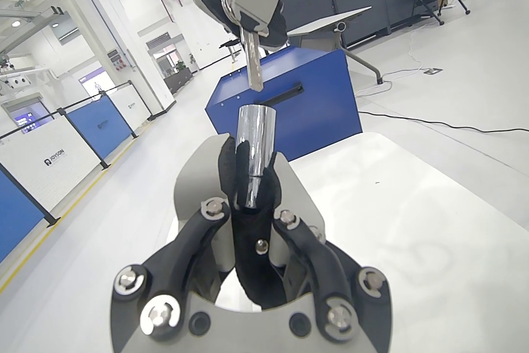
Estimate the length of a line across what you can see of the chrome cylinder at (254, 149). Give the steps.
Real size ≈ 5.0 cm
Edge pixels: (251, 206), (257, 105)
Size in pixels = √((257 - 251)² + (206 - 105)²) = 101 px
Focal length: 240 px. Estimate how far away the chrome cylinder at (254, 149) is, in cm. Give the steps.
Depth = focal length · real size / size in pixels = 240 · 5.0 / 101 = 11.9 cm
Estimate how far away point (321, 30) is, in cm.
221.3
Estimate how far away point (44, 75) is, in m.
5.321
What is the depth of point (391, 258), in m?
0.324
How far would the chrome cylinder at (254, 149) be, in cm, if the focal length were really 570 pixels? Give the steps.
Depth = focal length · real size / size in pixels = 570 · 5.0 / 101 = 28.2 cm
